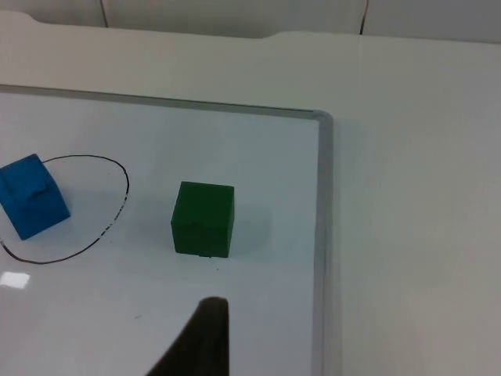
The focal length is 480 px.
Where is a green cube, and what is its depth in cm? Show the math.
Pixel: (204, 220)
Edge pixels: (199, 255), (206, 183)
Apparent size = √((206 − 199)² + (255 − 183)²) = 72 px
Physical size ≈ 6.7 cm
Depth = focal length × physical size / apparent size = 480 × 6.7 / 72 = 44.7 cm
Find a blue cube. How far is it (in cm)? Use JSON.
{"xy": [31, 197], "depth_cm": 42.4}
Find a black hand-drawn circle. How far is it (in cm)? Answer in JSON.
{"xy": [87, 204], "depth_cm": 48.6}
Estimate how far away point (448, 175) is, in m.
0.519
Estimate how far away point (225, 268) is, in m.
0.437
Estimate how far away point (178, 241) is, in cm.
43.1
